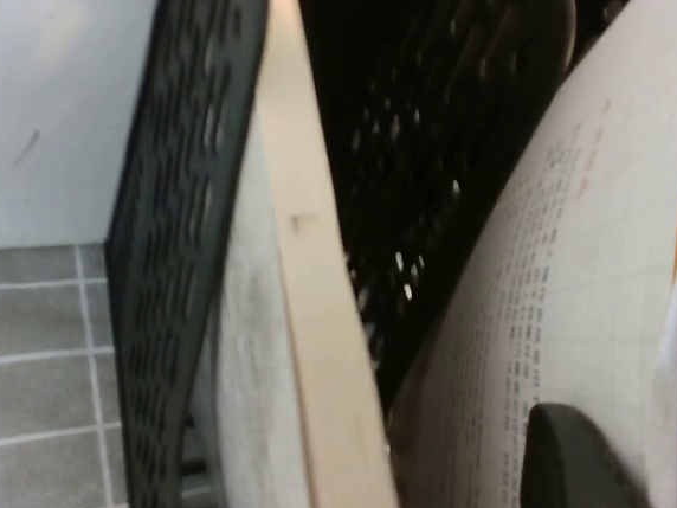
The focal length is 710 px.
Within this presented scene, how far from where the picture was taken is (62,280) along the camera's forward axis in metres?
0.37

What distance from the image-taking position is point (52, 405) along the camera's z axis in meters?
0.35

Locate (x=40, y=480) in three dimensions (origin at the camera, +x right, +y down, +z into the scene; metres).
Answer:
(-0.141, 0.107, 0.338)

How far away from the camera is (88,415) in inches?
13.76

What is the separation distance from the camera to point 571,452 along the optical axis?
91 mm

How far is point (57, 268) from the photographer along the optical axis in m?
0.38

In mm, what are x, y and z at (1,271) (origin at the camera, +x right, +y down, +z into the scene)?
(-174, 9, 372)

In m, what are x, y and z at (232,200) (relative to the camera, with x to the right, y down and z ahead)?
(-0.025, -0.013, 0.169)

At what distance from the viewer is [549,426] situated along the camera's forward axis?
10.0 cm

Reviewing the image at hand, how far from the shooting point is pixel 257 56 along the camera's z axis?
149 millimetres

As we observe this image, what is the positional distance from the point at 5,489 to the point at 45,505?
2.0 centimetres

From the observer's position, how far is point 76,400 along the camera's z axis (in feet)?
1.15

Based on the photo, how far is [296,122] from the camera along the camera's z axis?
14.7 cm
